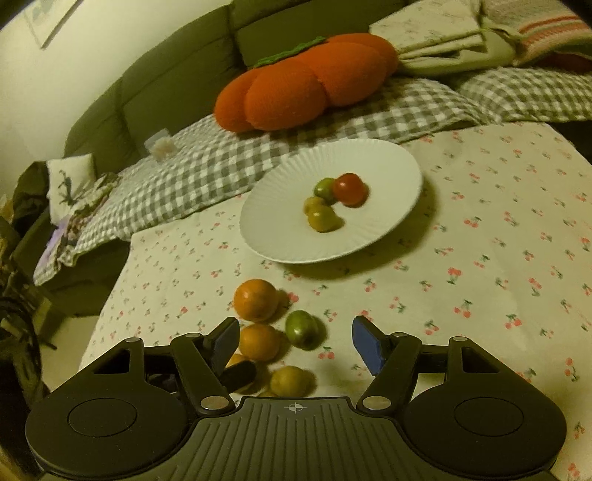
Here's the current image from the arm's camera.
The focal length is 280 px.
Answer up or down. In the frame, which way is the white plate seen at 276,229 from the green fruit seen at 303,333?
Up
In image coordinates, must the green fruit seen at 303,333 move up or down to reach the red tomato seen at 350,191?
Up
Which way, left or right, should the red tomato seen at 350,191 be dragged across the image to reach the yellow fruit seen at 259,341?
Left
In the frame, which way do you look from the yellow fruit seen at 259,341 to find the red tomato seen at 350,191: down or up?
Up
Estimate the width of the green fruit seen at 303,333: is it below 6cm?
Yes
